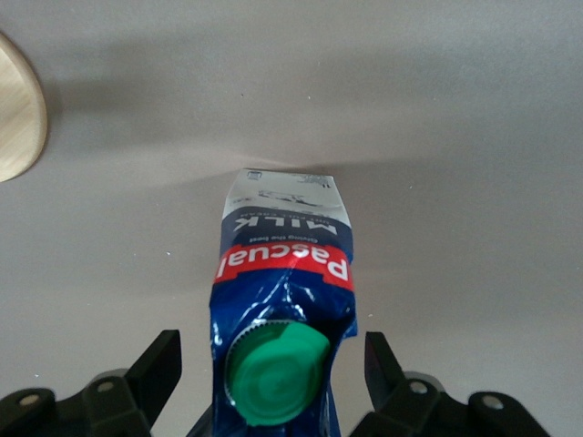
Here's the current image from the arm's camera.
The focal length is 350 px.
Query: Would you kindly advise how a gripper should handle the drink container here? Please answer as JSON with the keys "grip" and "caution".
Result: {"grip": "hold it by its opposite sides, with gentle, even pressure", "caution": "avoid squeezing hard, as it could dent or leak"}
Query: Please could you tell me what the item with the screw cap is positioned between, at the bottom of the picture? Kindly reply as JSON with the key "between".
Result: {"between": "the two black gripper fingers"}
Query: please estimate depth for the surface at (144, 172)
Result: Depth: 28.1 centimeters.
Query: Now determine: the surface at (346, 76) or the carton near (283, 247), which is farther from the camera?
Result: It would be the surface at (346, 76).
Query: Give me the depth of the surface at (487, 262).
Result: Approximately 32.0 centimeters.
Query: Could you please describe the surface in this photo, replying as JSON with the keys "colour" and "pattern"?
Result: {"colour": "grey", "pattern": "plain, with a few small specks"}
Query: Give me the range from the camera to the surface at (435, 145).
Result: It's roughly 27.8 centimeters from the lens.
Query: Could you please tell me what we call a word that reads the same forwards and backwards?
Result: It is called a palindrome.
